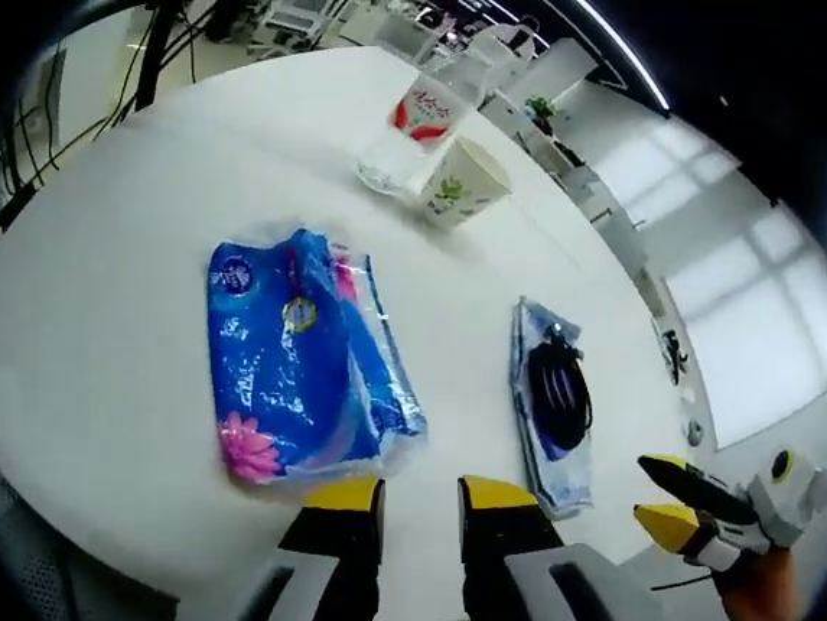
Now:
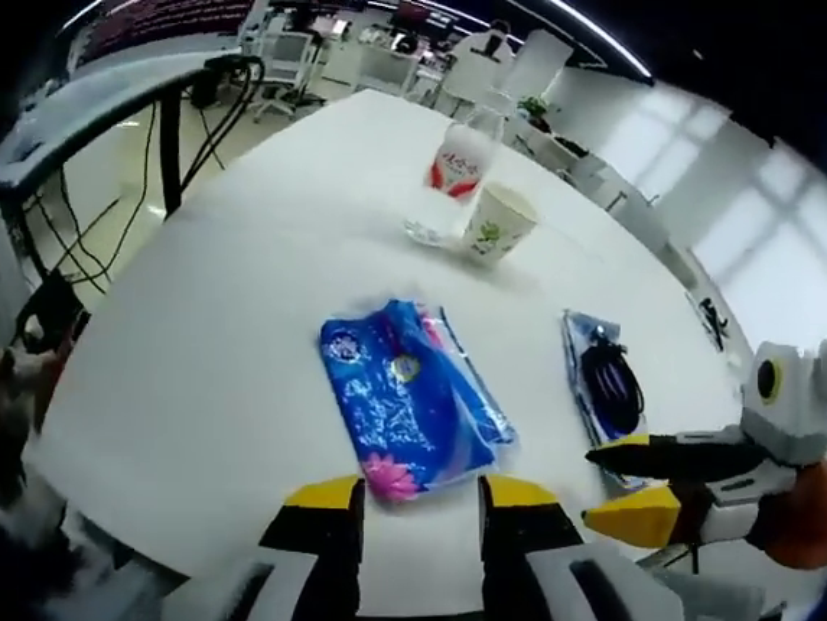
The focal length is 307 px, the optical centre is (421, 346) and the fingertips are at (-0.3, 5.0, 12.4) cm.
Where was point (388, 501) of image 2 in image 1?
[239, 479]
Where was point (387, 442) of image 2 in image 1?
[254, 403]
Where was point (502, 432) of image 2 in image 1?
[409, 420]
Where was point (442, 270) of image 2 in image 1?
[388, 222]
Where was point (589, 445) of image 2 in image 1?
[520, 454]
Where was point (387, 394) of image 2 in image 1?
[269, 344]
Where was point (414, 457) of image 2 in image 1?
[284, 428]
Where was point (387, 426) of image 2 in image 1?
[259, 383]
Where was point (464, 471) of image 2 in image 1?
[339, 460]
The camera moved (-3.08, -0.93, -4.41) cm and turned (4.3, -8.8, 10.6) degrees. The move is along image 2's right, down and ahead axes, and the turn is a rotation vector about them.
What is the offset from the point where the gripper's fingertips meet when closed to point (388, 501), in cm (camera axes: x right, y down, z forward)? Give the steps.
In image 1: (239, 479)
Lens distortion: too large to triangulate
Estimated depth: about 16.5 cm
Right of the camera: about -2.0 cm
Down from the camera: about 9.3 cm
From the fingertips = (right, down, depth) - fingertips = (-2.0, 9.3, 16.5) - (-0.3, 5.0, 12.4) = (-1.7, 4.3, 4.1) cm
Would closing now pinch that exact spot? no
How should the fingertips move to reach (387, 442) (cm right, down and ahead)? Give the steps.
In image 1: (254, 403)
Lens distortion: too large to triangulate
Estimated depth: about 17.8 cm
Right of the camera: about -2.1 cm
Down from the camera: about 5.8 cm
From the fingertips = (right, down, depth) - fingertips = (-2.1, 5.8, 17.8) - (-0.3, 5.0, 12.4) = (-1.8, 0.8, 5.4) cm
Would closing now pinch that exact spot? no
